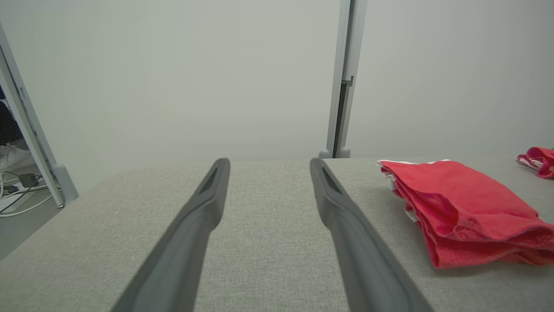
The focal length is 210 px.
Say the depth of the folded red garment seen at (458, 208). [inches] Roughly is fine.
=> Roughly 8 inches.
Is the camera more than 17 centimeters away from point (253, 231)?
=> yes
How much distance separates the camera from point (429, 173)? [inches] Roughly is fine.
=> It's 11 inches away.
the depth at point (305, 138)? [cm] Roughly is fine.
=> The depth is 79 centimeters.
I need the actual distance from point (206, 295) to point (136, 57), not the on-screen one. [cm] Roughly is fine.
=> 72 centimeters
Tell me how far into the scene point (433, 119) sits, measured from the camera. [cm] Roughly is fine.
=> 79 centimeters.
